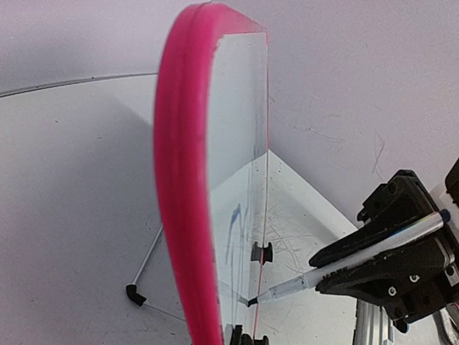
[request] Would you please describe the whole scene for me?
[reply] A small whiteboard with a bright pink frame stands on a white surface, seen from a steep angle. A black gripper reaches in from the right, holding a pen-like marker with its tip close to the board. The background is a plain, pale wall.
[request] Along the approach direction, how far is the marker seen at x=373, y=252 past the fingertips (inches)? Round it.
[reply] Approx. 2 in.
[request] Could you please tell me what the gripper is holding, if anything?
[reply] The gripper is holding a white marker with a dark tip.
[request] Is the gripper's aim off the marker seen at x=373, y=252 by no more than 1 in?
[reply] No.
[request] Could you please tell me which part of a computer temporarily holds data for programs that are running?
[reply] The RAM
